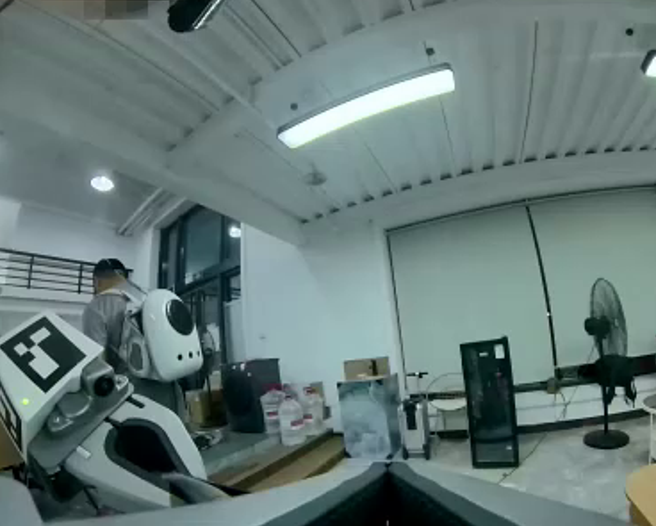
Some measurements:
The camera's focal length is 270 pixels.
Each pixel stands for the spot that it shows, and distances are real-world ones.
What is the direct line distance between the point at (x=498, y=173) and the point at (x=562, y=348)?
The distance is about 2.14 m.
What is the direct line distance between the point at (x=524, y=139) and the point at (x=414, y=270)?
The distance is about 1.93 m.
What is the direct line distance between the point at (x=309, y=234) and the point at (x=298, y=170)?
The distance is about 1.14 m.
